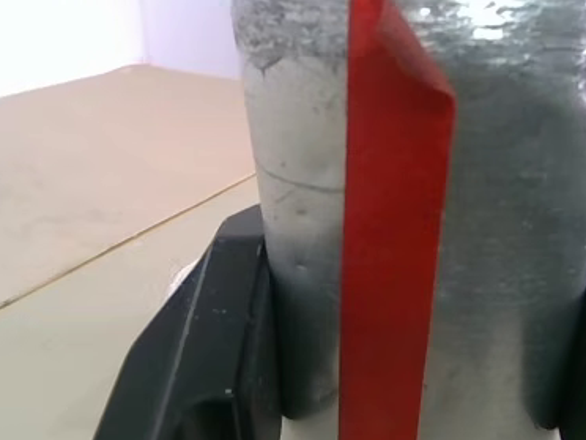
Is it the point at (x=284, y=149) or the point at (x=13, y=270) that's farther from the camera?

The point at (x=13, y=270)

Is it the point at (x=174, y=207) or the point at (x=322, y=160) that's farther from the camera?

The point at (x=174, y=207)

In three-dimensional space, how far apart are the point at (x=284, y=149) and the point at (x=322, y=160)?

About 0.5 cm

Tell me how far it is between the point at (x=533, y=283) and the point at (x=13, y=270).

About 31.8 cm

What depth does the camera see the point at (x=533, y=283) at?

About 6.3 cm

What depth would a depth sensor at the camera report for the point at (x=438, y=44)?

About 5.4 cm

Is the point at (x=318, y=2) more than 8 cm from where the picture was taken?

No

